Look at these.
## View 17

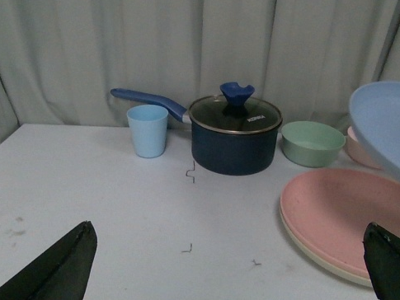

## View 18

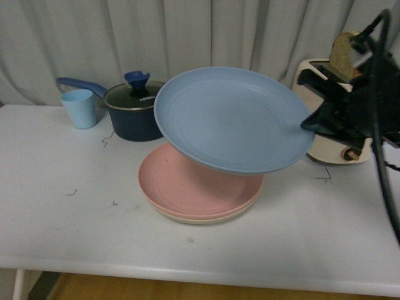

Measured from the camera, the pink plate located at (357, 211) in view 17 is 498 millimeters away.
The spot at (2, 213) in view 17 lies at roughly 488 millimeters from the camera.
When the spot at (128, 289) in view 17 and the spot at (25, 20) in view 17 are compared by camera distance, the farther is the spot at (25, 20) in view 17.
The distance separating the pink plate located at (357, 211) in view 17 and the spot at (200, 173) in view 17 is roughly 262 millimeters.
